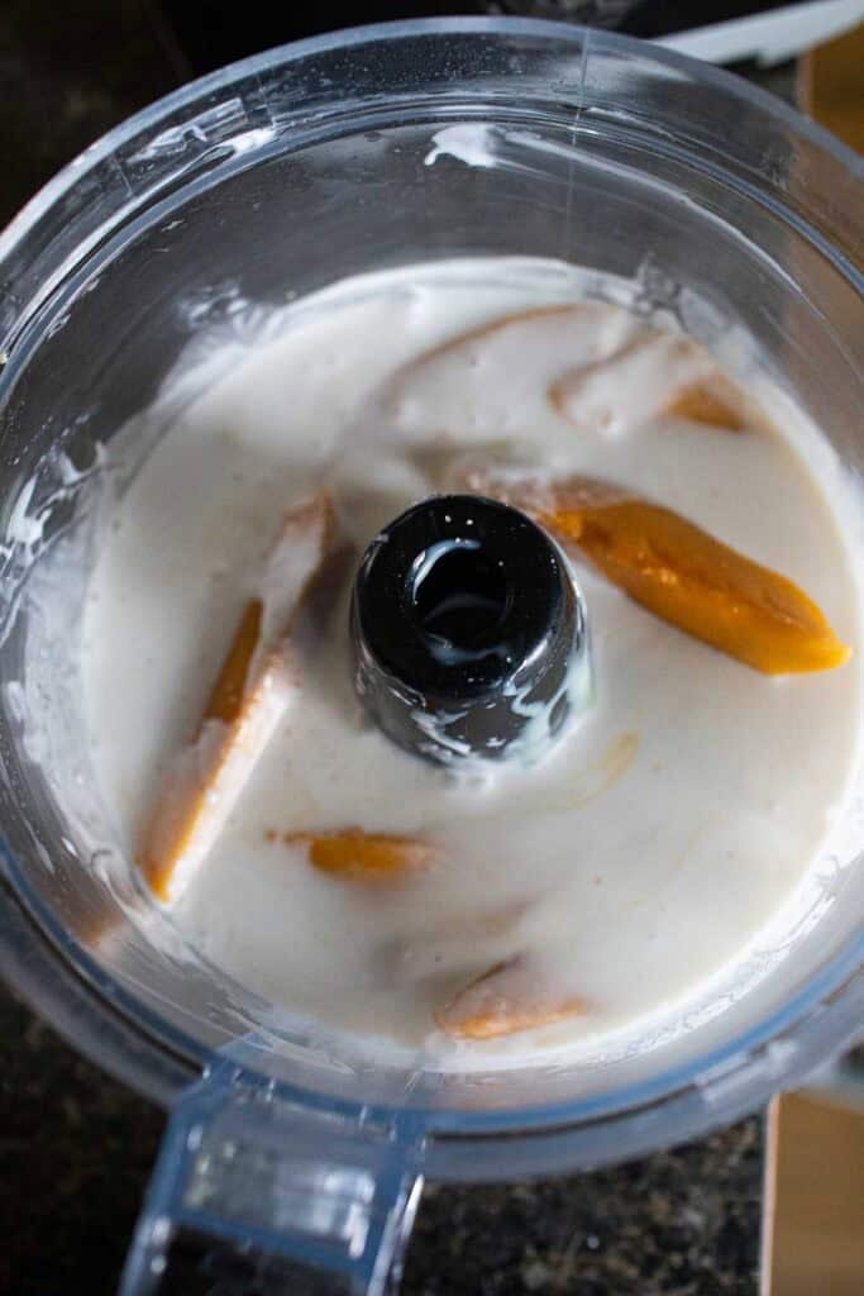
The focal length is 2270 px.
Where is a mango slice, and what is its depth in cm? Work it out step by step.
Pixel: (239, 705)
Endpoints: (158, 896), (325, 495)
Size in pixels = √((325 - 158)² + (896 - 495)²) = 434 px
True size ≈ 9.0 cm
Distance = focal length × true size / size in pixels = 2270 × 9.0 / 434 = 47.1 cm
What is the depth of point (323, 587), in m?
0.479
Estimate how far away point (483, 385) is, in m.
0.497
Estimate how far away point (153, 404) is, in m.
0.507
